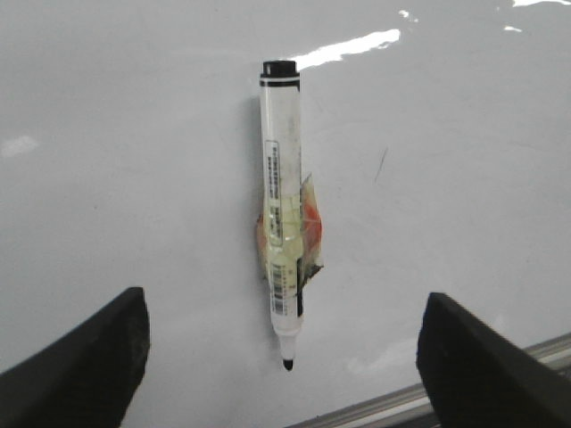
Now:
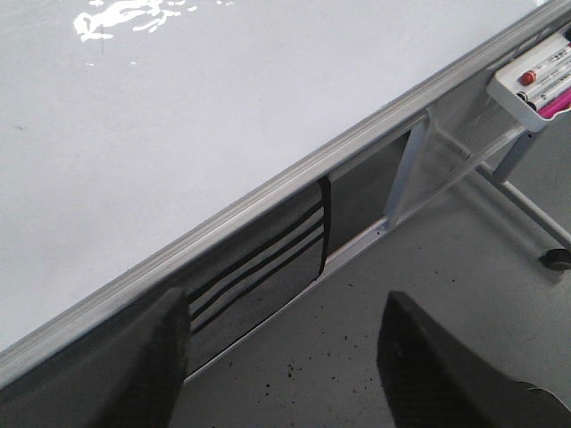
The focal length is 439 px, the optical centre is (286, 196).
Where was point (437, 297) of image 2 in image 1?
out of view
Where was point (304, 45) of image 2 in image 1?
out of view
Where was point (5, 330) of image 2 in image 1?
out of view
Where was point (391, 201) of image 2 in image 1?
out of view
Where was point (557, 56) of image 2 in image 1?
out of view
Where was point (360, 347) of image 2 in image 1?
out of view
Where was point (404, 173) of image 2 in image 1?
out of view
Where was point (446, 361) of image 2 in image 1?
on the gripper
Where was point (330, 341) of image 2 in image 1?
out of view
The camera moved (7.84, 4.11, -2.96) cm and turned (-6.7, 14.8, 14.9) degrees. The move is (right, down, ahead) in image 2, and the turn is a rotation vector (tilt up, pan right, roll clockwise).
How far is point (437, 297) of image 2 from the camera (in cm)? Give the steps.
Same point in image 1: out of view, so can't triangulate
Depth ≈ 111.2 cm
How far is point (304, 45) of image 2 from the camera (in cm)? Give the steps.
Same point in image 1: out of view, so can't triangulate
Depth ≈ 28.6 cm
